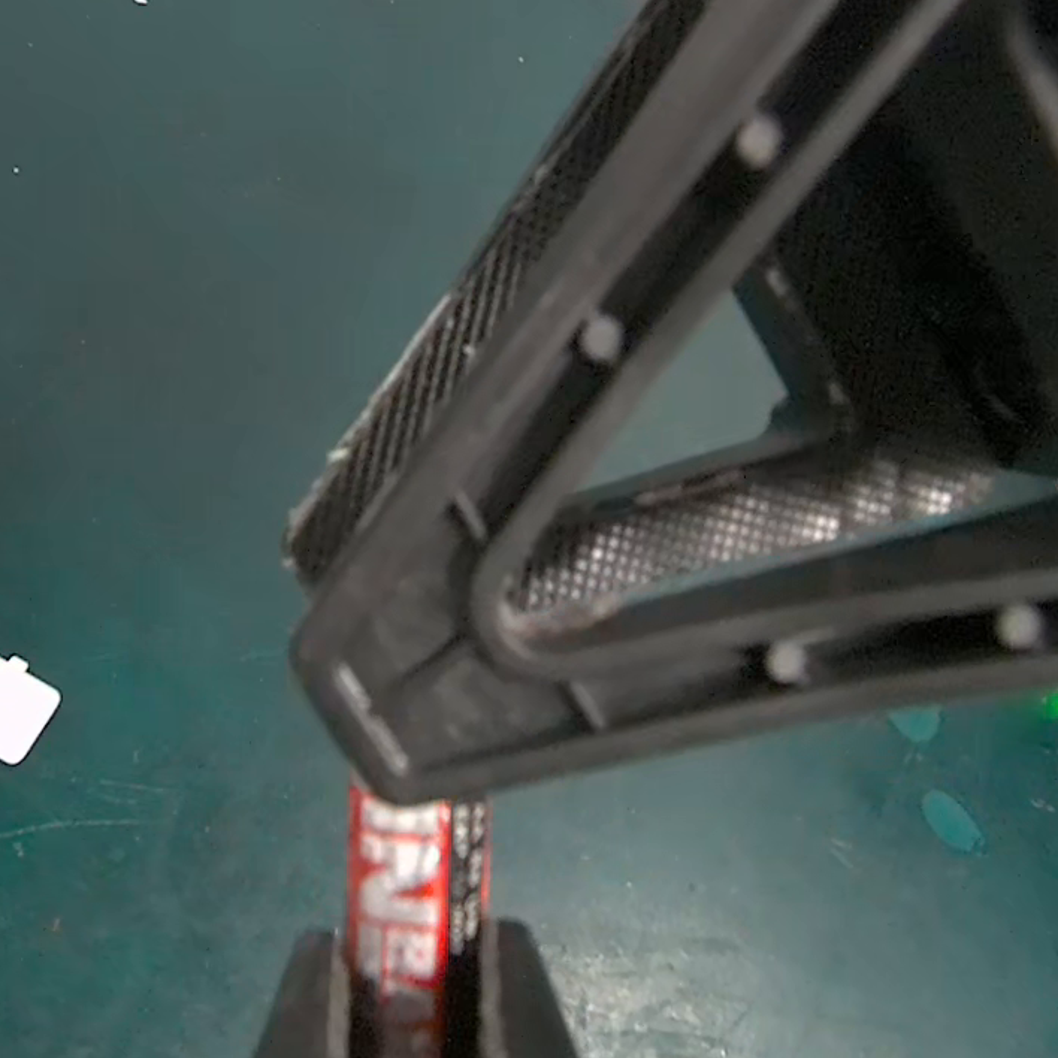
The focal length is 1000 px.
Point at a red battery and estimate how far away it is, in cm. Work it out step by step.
Pixel: (416, 849)
Edges: (352, 984), (476, 989)
Apparent size = √((476 - 352)² + (989 - 984)²) = 124 px
Physical size ≈ 1.1 cm
Distance from the camera = focal length × physical size / apparent size = 1000 × 1.1 / 124 = 8.9 cm
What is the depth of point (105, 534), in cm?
24.1
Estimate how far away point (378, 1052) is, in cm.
8.7
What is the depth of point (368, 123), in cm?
35.7
